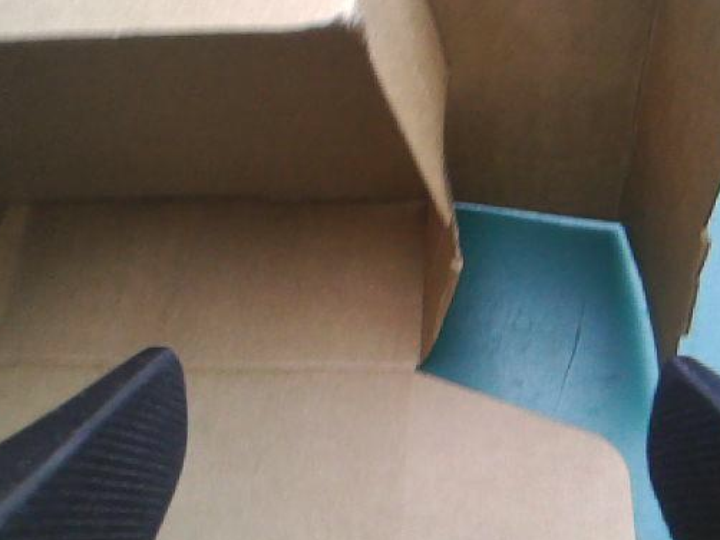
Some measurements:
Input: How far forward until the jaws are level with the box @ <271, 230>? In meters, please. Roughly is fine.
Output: 0.28 meters more.
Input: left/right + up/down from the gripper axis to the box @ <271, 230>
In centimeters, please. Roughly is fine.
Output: It's 8 centimeters left and 8 centimeters down.
